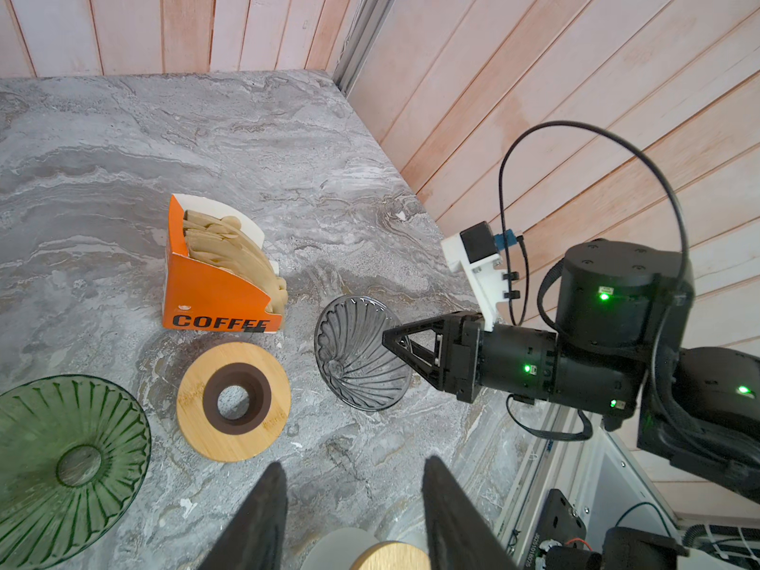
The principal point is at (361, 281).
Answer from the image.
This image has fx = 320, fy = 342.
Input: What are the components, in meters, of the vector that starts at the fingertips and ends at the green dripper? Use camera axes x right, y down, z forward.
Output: [-0.216, 0.063, 0.126]
